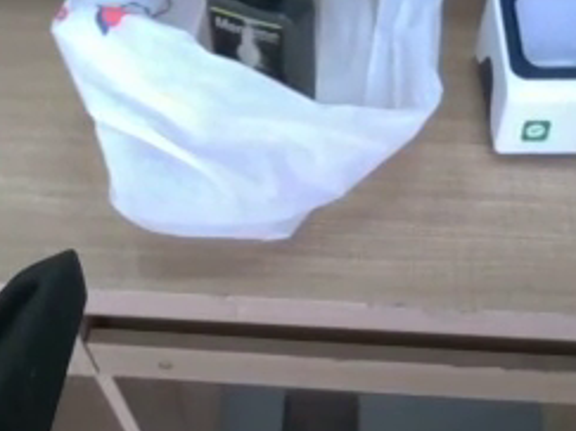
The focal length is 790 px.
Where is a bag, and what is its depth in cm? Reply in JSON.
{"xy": [233, 152], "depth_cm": 45.4}
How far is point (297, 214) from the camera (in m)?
0.487
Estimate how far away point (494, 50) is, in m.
0.533
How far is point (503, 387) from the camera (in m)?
0.569
